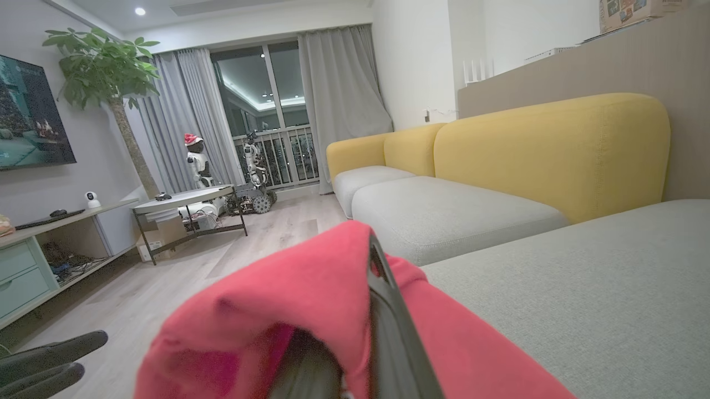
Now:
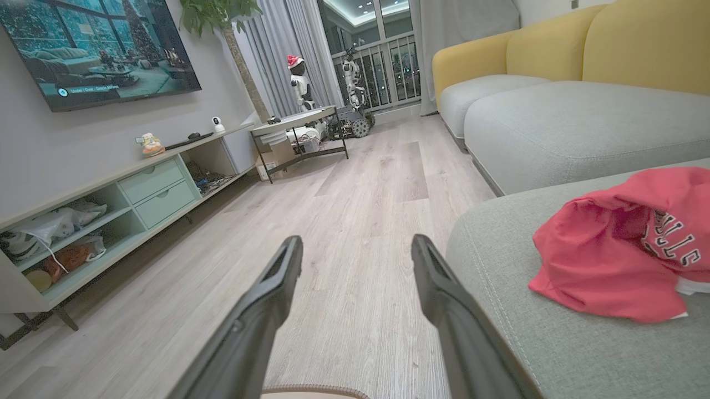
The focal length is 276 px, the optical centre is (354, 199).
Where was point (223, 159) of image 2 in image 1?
[94, 239]
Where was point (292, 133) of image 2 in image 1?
[184, 208]
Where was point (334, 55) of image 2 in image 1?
[235, 137]
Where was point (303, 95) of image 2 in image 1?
[200, 172]
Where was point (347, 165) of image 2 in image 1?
[245, 242]
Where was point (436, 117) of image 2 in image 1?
[333, 196]
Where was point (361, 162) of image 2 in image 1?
[261, 239]
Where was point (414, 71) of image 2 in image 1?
[312, 156]
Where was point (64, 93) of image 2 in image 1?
out of view
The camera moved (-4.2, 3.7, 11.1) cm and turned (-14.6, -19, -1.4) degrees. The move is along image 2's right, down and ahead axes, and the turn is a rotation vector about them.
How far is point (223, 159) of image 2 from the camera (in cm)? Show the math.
Same point in image 1: (94, 239)
Lens distortion: too large to triangulate
Estimated depth ~ 218.9 cm
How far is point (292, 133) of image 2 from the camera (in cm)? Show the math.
Same point in image 1: (184, 208)
Lens distortion: small
Corrected for the turn = (184, 208) rotated by (14.6, 19, 1.4) degrees = (291, 137)
Disparity in y = 137 - 133 = 4 px, too small to triangulate
Estimated depth ~ 274.5 cm
